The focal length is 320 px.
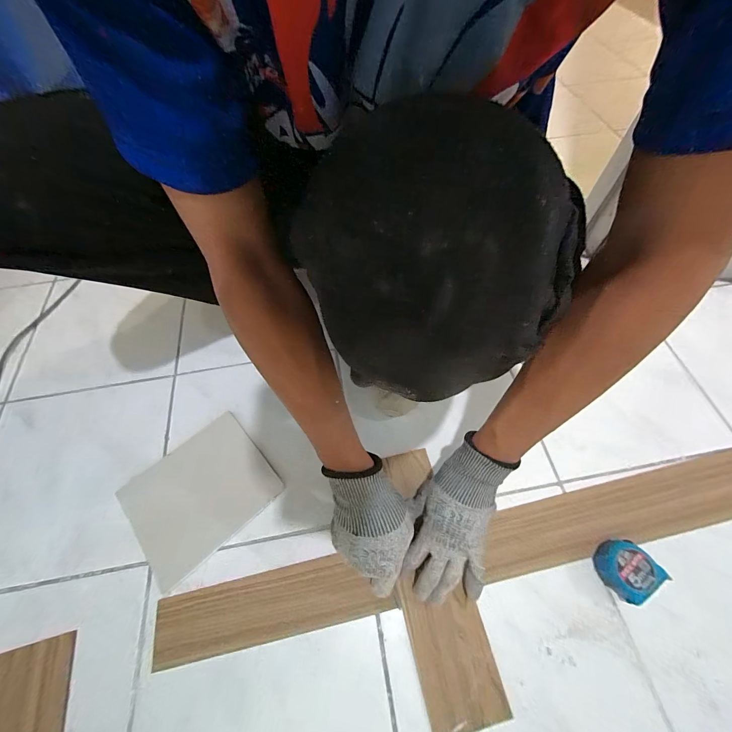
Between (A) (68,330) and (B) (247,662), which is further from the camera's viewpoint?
(A) (68,330)

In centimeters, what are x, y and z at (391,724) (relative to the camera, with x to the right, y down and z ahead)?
(2.9, 40.6, 36.7)

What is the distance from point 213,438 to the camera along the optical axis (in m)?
0.53

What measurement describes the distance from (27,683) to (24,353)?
0.53 meters

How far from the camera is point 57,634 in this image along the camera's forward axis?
0.42 m

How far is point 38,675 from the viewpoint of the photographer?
1.304 feet

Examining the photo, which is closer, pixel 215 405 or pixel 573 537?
pixel 573 537

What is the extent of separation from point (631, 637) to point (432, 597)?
0.25 meters

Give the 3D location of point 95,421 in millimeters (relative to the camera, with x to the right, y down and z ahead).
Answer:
(-465, 96, 560)

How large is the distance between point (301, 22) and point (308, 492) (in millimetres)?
494

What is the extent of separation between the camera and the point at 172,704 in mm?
383

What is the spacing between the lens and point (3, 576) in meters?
0.45

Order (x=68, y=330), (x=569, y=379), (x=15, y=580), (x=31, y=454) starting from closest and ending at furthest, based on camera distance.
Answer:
(x=569, y=379), (x=15, y=580), (x=31, y=454), (x=68, y=330)

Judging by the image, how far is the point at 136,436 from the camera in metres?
0.54

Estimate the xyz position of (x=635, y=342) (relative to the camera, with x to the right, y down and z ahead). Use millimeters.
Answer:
(205, -18, 247)

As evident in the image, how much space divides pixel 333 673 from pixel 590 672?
30.4 centimetres

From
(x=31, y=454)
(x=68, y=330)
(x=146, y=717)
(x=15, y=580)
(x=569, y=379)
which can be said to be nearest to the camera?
(x=569, y=379)

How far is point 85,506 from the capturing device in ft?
1.60

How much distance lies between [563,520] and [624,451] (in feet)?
0.49

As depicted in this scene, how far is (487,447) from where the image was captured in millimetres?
363

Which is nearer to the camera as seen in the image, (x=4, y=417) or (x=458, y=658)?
(x=458, y=658)

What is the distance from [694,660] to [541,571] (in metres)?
0.18

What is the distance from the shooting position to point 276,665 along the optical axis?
394 mm
